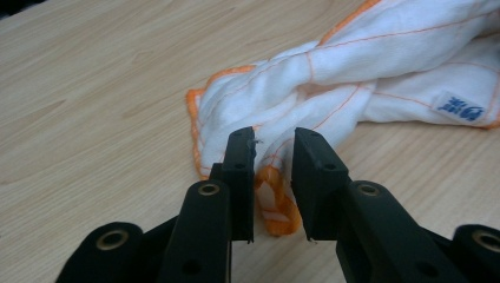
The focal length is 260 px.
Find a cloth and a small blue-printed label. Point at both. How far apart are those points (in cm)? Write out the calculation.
Cloth: at (403, 65), depth ≈ 14.5 cm
Small blue-printed label: at (452, 105), depth ≈ 14.6 cm
Gap across the image ≈ 3.6 cm
Depth gap = 14.6 - 14.5 = 0.1 cm
Straight-line distance = sqrt(gap across the image^2 + depth gap^2) = sqrt(3.6^2 + 0.1^2) = 3.6 cm
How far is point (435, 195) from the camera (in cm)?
13.6
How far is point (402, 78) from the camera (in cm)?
15.7
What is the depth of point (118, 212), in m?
0.15
